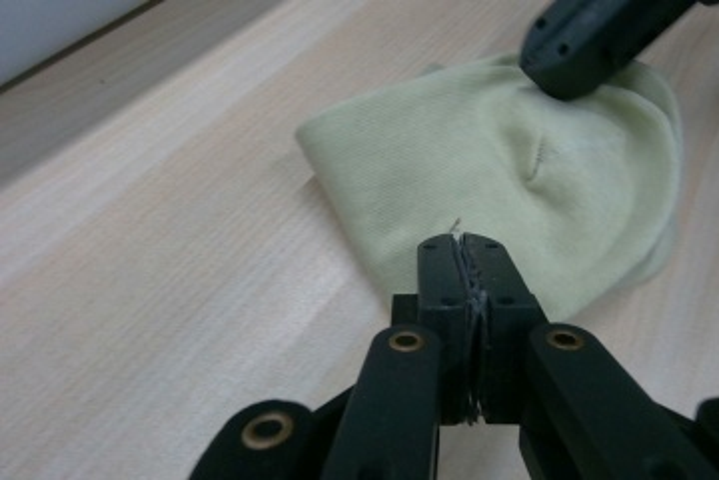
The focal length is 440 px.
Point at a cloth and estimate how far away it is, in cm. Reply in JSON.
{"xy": [454, 153], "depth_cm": 11.2}
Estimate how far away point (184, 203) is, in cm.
12.5
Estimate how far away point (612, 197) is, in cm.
11.2
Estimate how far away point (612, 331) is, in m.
0.12
